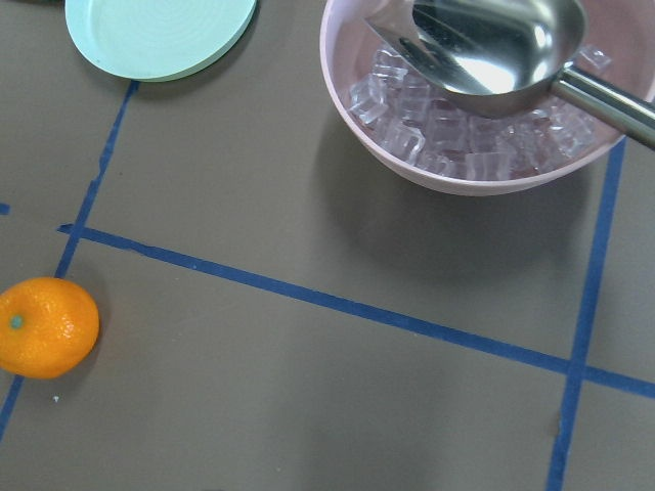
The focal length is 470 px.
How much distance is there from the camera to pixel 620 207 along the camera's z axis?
0.341 metres

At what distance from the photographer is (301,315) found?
0.359 metres

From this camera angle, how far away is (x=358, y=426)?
336 mm

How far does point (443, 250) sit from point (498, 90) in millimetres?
121

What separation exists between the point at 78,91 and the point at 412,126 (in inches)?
12.30

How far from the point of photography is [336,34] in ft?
1.069

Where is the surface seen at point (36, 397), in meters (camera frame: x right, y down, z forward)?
(-0.233, 0.123, 0.376)

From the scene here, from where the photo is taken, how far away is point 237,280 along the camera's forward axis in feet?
1.220

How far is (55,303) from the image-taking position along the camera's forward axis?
34.5 cm

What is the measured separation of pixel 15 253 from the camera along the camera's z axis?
0.407m

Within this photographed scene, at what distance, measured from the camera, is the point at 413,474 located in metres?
0.324

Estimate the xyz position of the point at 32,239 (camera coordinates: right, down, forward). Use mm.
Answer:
(-256, -4, 408)

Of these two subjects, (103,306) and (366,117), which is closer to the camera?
(366,117)

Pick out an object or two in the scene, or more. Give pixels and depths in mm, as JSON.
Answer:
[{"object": "orange", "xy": [46, 327], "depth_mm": 337}]

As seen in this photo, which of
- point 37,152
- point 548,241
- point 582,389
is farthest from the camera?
point 37,152

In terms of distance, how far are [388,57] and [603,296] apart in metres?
0.228

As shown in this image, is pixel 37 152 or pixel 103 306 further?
pixel 37 152

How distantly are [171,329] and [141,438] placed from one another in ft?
0.271
